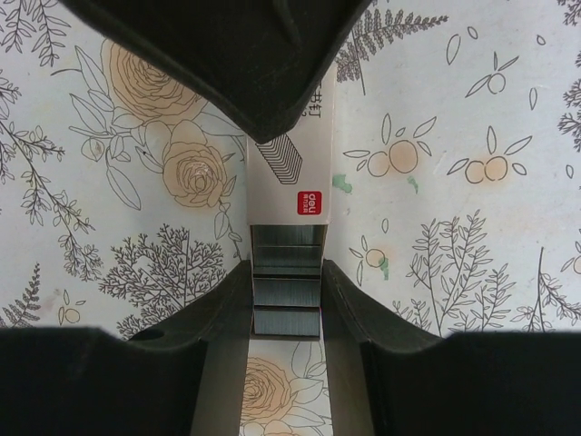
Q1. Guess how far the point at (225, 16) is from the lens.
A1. About 7 cm.

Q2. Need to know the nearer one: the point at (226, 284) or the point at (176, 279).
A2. The point at (226, 284).

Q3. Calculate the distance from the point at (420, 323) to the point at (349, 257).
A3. About 5 cm.

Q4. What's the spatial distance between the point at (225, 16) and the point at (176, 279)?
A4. About 12 cm.

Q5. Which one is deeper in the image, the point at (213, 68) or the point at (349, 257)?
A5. The point at (349, 257).

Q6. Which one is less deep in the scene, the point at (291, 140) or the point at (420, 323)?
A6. The point at (291, 140).

